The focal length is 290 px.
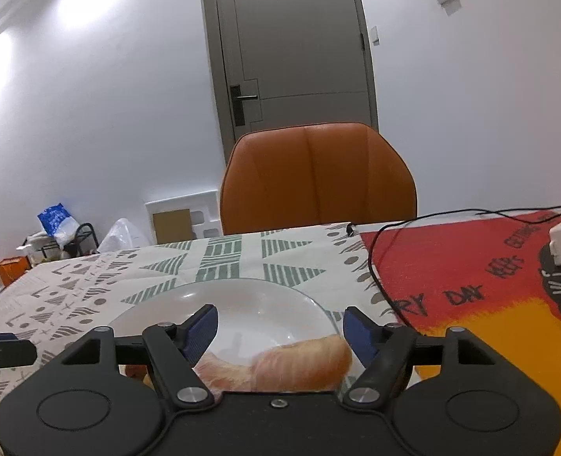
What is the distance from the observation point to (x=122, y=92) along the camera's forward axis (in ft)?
4.66

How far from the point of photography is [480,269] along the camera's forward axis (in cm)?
30.1

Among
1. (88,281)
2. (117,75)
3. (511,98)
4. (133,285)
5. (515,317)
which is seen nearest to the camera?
(515,317)

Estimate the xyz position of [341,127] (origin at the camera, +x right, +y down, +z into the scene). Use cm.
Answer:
(16.3, -26.9, 73.7)

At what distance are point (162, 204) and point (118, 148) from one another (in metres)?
0.46

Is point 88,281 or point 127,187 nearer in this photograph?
point 88,281

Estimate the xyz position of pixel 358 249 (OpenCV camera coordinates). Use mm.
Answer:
(99, 28, 365)

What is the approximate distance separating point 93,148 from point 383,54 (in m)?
1.77

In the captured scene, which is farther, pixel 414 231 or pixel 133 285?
pixel 414 231

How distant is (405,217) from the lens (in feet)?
2.19

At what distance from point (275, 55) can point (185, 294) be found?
152.5 centimetres

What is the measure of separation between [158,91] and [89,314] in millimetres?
1518

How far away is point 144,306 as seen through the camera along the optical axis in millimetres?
254

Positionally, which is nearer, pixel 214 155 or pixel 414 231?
pixel 414 231

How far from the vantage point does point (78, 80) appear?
1349mm

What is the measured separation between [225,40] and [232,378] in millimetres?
1668

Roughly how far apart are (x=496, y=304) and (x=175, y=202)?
5.436ft

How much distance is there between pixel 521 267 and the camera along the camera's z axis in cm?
28.4

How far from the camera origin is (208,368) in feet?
0.64

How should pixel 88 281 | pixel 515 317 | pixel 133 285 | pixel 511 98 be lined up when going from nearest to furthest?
pixel 515 317, pixel 133 285, pixel 88 281, pixel 511 98

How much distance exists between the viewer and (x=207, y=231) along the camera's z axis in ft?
5.61

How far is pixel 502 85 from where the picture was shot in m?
0.54

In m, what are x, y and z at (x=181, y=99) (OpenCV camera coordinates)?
(-0.554, -0.729, 1.472)
